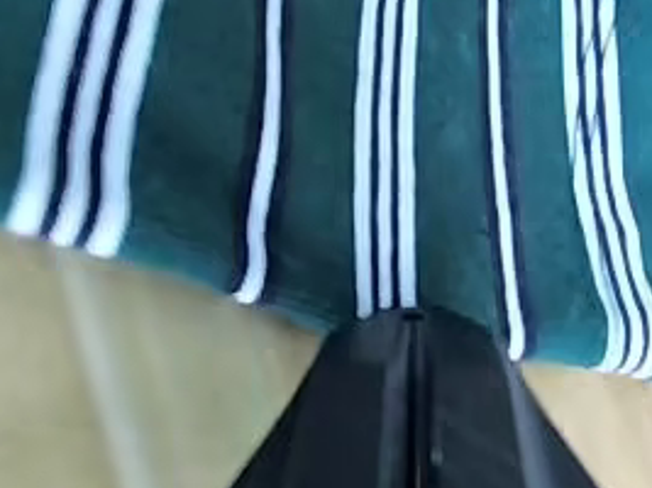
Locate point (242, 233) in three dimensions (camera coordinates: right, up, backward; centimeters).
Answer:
(-1.1, 0.1, -9.7)

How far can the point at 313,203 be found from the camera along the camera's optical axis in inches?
3.98

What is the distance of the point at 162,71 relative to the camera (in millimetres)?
100

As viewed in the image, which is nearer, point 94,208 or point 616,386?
point 94,208

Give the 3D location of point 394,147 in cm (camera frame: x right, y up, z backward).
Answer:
(1.0, 1.4, -10.4)

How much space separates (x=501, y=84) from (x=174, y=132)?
0.176ft

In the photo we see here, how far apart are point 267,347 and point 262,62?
3.9cm

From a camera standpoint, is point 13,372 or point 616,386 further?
point 616,386

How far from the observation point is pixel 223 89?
10.1cm

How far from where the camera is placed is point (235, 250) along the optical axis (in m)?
0.097

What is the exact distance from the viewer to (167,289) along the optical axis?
0.321 feet

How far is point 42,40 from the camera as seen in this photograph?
99mm

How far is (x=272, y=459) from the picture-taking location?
65 millimetres

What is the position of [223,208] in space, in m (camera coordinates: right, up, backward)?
(-0.013, 0.005, -0.098)

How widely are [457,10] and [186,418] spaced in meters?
0.075

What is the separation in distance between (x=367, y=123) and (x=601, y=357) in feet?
0.190

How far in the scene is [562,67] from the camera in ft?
0.416

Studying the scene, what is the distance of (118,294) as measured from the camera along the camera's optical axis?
3.78 inches

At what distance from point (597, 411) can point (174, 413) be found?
0.074 metres

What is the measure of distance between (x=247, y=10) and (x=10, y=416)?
6.2cm
